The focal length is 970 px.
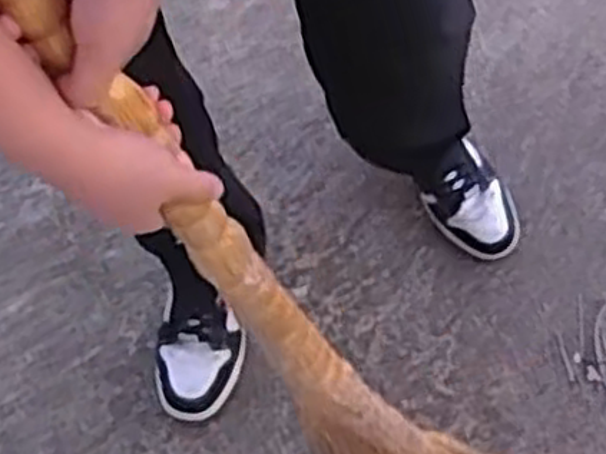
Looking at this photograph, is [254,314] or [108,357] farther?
[108,357]

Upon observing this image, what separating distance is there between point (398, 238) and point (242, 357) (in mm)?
259

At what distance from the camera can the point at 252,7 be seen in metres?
1.449

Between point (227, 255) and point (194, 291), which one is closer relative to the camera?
point (227, 255)

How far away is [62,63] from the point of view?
552 mm

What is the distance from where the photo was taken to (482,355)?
1.179 meters

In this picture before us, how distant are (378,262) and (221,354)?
24.0 cm

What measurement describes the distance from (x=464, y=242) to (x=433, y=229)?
53 millimetres

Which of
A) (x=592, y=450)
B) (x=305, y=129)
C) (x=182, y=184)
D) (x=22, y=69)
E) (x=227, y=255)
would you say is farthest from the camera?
(x=305, y=129)

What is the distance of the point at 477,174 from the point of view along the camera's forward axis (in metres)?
1.205

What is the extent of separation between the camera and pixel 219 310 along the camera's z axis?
112.6 cm

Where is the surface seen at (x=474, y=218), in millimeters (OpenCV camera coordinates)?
(215, -11, 1208)

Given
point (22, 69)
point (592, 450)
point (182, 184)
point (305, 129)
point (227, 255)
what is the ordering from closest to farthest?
point (22, 69) → point (182, 184) → point (227, 255) → point (592, 450) → point (305, 129)

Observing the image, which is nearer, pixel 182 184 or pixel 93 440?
pixel 182 184

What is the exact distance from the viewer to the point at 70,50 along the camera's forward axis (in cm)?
55.0

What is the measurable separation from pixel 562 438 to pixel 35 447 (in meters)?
0.611

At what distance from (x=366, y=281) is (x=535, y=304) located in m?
0.215

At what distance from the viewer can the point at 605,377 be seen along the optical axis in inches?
45.49

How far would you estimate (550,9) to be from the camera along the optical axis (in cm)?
143.6

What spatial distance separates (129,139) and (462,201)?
2.258 feet

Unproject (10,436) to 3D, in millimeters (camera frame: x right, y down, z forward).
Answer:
(-337, 242, 1160)

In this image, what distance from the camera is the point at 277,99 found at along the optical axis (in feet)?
4.495

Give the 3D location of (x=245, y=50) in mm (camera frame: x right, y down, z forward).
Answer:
(-81, -253, 1407)
